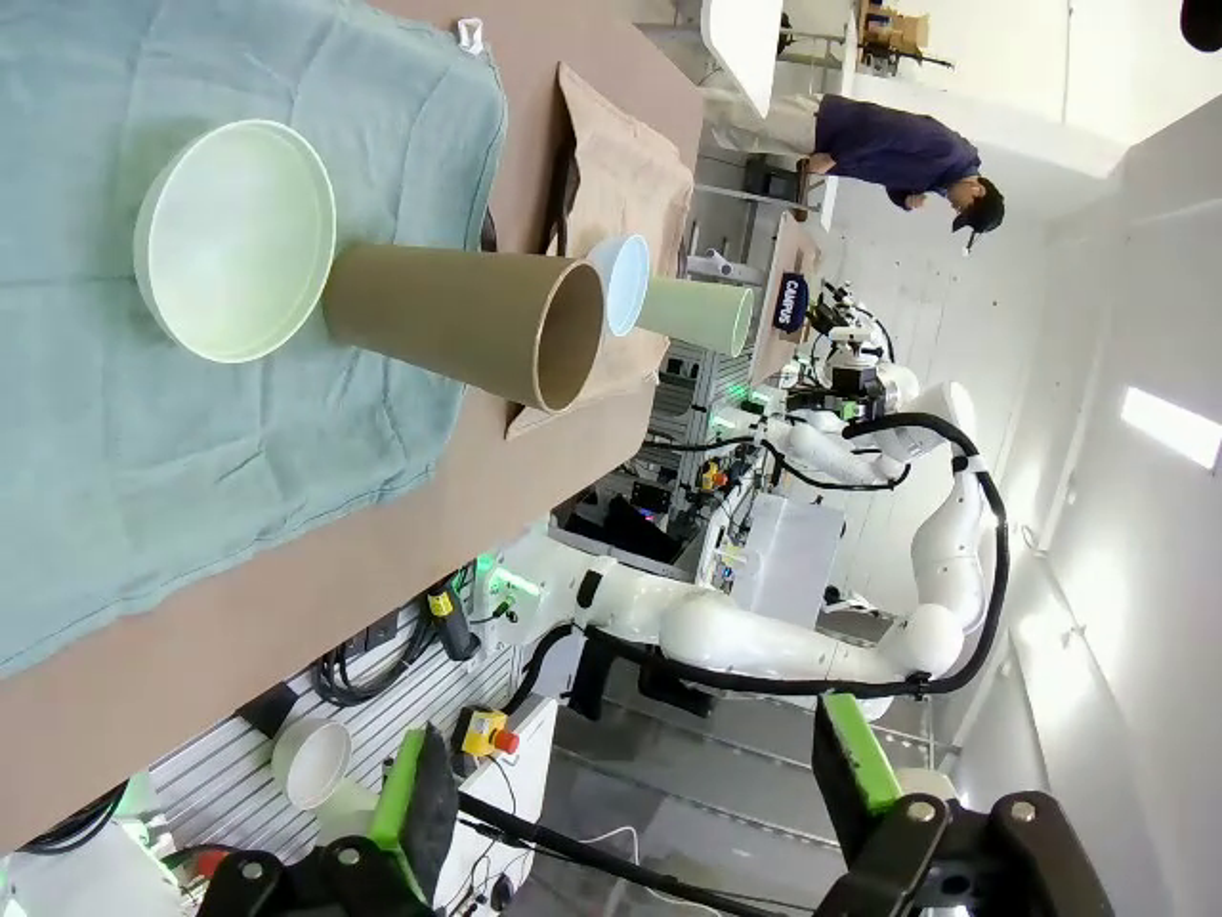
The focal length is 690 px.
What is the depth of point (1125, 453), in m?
3.286
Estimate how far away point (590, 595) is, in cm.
106.1
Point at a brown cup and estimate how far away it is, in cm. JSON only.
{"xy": [499, 323], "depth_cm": 35.3}
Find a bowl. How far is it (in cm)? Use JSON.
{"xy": [235, 224], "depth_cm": 32.2}
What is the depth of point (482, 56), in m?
0.478
